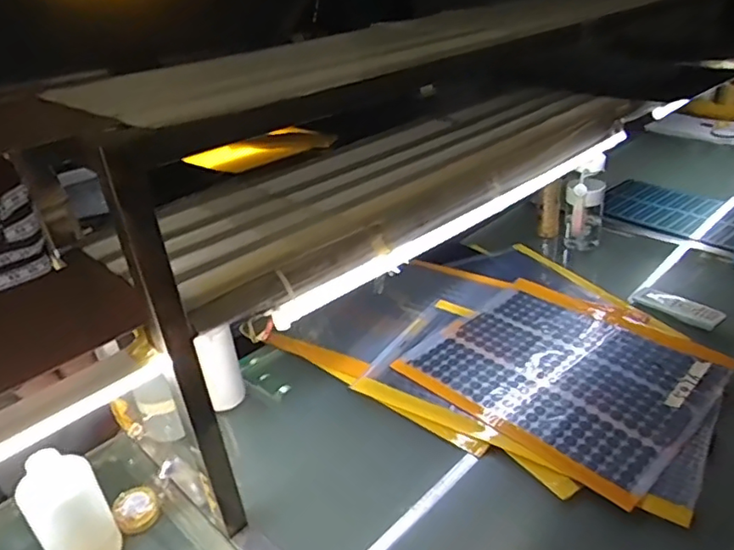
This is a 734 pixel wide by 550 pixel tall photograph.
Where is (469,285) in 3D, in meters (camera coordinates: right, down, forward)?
(0.215, 0.021, 1.221)

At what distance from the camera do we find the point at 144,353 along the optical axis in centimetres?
62.9

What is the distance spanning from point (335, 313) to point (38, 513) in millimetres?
607

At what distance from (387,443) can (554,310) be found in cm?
40.4

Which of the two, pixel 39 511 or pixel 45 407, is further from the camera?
pixel 39 511

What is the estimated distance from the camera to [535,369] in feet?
3.191

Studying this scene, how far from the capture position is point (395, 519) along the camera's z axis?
1044mm

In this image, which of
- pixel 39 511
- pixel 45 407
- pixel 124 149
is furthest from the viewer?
pixel 39 511

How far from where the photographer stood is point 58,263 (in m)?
0.790

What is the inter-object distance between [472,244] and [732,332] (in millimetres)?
598

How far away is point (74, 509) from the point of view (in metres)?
0.694

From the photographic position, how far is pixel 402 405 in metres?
0.937

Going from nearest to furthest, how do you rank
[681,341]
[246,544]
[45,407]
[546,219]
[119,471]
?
[45,407]
[246,544]
[119,471]
[681,341]
[546,219]

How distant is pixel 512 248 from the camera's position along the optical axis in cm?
136.7

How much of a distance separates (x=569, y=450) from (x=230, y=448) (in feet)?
1.871

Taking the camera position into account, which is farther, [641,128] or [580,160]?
[641,128]

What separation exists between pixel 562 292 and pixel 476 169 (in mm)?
392

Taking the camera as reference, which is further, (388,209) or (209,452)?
(388,209)

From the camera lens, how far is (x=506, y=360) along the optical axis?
0.991 metres

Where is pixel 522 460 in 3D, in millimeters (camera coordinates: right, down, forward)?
(216, 258, 806)

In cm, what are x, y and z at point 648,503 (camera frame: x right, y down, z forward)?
(35.6, 28.9, 72.2)

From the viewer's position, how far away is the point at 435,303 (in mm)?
1175

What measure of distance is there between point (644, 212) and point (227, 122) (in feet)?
4.141
